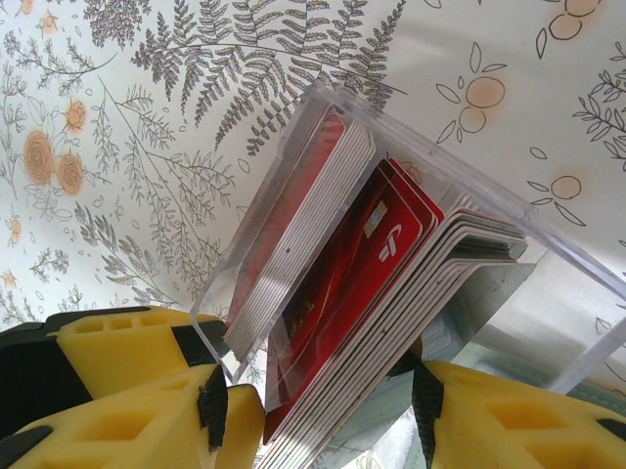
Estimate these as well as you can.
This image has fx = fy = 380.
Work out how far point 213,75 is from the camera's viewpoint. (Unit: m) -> About 0.193m from the camera.
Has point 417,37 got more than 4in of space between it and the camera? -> Yes
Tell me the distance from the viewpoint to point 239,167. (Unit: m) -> I'd estimate 0.191m.
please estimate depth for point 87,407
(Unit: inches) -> Close to 2.7in.
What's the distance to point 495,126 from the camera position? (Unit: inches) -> 5.3in or so.
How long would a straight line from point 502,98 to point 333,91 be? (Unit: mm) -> The distance is about 66mm.
